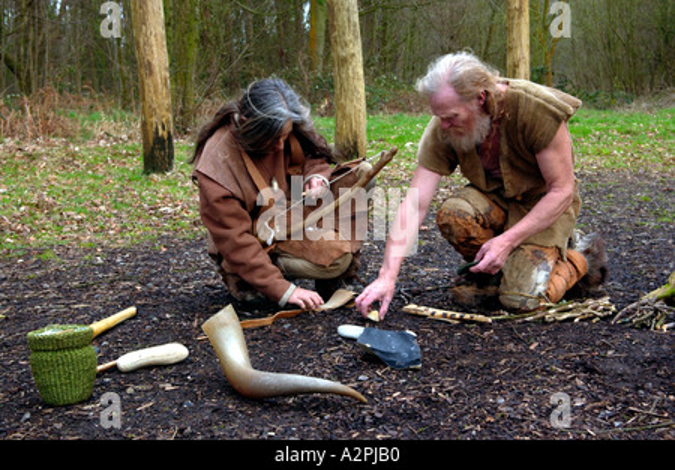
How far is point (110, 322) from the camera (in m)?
3.24
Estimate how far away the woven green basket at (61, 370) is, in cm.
233.0
